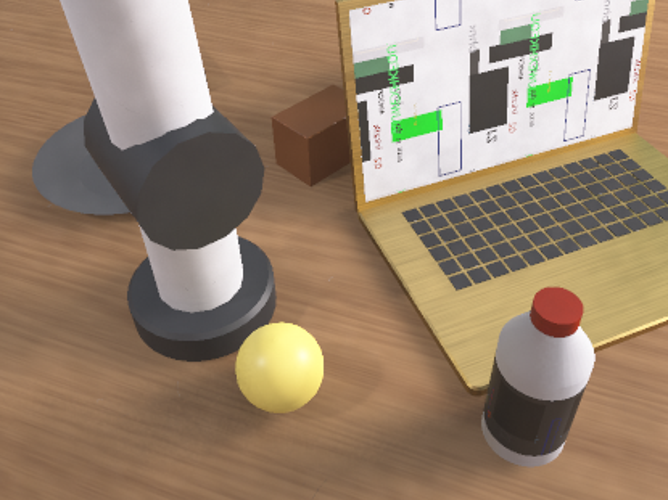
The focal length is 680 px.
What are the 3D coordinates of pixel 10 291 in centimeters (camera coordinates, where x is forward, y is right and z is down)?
(63.4, -29.7, 3.8)

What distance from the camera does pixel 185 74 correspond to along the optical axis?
0.425 metres

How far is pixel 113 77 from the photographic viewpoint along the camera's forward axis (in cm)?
40.8

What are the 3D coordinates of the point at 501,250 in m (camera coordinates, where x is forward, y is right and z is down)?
(0.636, 0.155, 0.000)

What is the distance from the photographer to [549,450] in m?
0.488

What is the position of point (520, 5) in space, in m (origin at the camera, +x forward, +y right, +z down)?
(0.626, 0.175, -0.229)

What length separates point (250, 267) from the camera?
59.9 centimetres

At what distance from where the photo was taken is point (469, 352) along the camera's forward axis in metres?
0.557

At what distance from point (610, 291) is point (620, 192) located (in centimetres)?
14.0

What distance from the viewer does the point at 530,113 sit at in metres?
0.695

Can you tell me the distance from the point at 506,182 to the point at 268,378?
348mm

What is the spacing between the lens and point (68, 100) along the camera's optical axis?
2.834 ft

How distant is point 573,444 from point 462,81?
336 mm

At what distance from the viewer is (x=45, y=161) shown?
0.746 meters

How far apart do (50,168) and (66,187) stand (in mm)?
38

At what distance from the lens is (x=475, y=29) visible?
623 millimetres

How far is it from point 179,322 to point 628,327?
0.368m
